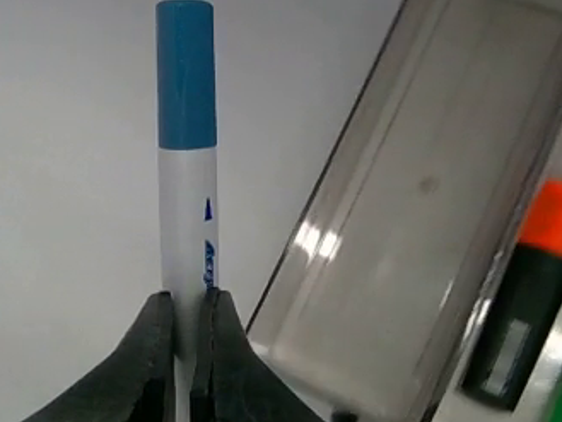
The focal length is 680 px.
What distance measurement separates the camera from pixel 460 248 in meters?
0.332

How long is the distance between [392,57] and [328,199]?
83 mm

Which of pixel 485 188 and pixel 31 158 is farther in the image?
pixel 31 158

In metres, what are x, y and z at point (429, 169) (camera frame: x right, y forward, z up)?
(0.073, 0.345, 0.020)

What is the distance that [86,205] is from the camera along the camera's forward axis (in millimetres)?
367

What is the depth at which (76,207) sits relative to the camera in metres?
0.368

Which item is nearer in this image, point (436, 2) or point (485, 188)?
point (485, 188)

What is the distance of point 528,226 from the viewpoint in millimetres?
317

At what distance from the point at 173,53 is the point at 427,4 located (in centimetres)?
26.1

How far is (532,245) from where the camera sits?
1.023 feet

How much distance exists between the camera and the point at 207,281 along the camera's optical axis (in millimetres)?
145

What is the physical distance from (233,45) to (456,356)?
0.203m

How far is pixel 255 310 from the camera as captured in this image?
327mm

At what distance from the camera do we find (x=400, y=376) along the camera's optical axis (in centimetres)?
32.0

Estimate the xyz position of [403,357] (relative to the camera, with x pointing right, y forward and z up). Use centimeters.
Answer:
(5.7, 32.2, -6.9)

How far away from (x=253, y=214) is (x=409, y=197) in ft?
0.258

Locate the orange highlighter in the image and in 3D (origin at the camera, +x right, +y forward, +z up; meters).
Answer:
(540,284), at (0.113, 0.306, -0.032)

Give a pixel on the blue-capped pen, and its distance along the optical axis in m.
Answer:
(183, 166), 0.141 m

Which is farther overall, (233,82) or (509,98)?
(233,82)
